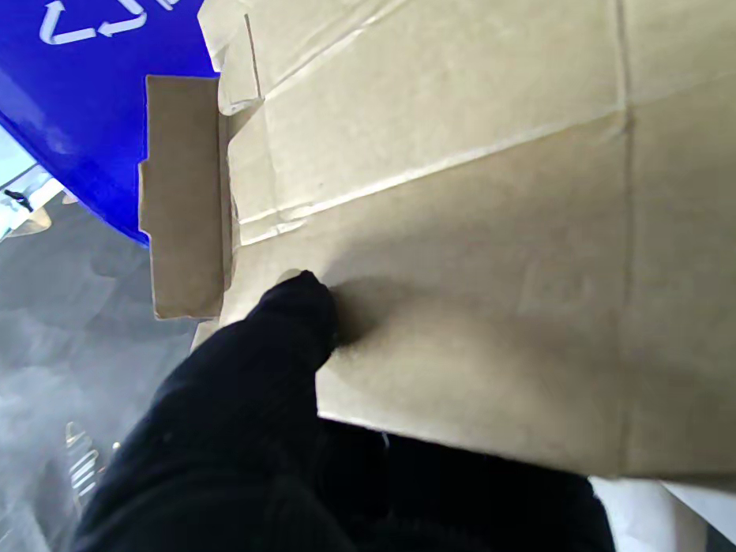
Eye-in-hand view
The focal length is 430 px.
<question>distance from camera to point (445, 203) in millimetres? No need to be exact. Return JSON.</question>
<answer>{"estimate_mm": 107}</answer>
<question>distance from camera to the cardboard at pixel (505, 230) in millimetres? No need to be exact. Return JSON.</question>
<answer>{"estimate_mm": 96}</answer>
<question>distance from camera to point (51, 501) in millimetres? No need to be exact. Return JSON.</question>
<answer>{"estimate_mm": 678}</answer>
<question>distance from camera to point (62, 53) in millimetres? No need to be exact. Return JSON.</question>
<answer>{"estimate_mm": 273}</answer>
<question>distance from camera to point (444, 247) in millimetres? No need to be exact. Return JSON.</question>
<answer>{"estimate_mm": 107}</answer>
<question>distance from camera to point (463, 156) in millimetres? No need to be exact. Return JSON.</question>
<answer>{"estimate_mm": 103}</answer>
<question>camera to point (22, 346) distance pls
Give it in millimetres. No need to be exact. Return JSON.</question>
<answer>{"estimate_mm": 851}</answer>
